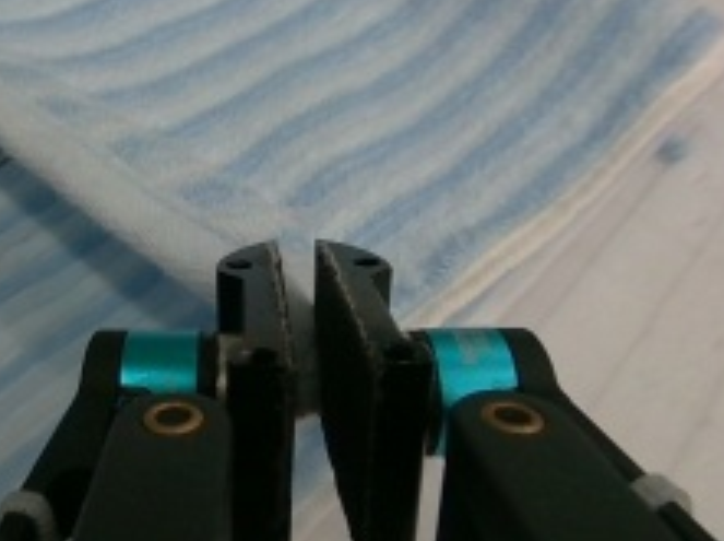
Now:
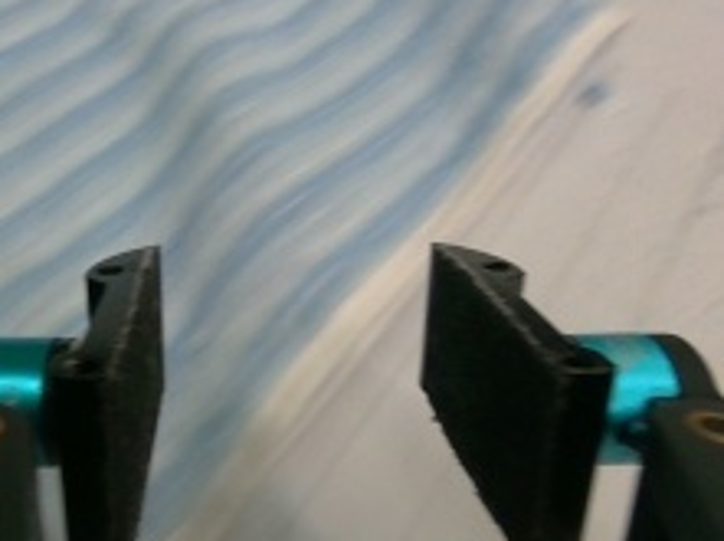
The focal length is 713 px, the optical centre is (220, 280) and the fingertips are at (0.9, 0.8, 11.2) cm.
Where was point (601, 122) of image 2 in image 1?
[679, 186]
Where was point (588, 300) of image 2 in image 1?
[642, 397]
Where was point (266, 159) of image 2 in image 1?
[350, 182]
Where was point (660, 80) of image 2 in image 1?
out of view
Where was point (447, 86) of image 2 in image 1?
[542, 106]
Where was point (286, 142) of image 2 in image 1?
[370, 165]
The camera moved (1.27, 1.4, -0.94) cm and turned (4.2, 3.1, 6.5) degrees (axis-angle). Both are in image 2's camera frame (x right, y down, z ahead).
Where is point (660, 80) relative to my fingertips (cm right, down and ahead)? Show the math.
Same point in image 1: out of view, so can't triangulate
Depth by eye ≈ 23.6 cm
Right of the camera ≈ 14.7 cm
Down from the camera ≈ -6.7 cm
Offset = (right, down, depth) − fingertips = (14.7, -6.7, 23.6) − (0.9, 0.8, 11.2) = (13.8, -7.5, 12.4) cm
Between the fingers? no
